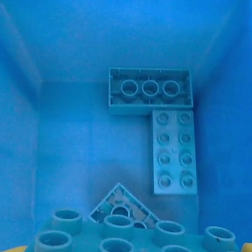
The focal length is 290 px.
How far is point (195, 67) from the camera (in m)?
0.212
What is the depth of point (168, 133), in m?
0.213
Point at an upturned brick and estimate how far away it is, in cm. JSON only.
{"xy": [149, 90], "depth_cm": 22.5}
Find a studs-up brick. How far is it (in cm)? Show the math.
Pixel: (174, 152)
Endpoints: (173, 110), (175, 194)
Apparent size = sqrt((175 - 173)^2 + (194 - 110)^2) = 84 px
True size: about 6.3 cm
Distance = focal length * true size / apparent size = 290 * 6.3 / 84 = 21.8 cm
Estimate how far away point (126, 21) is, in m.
0.168
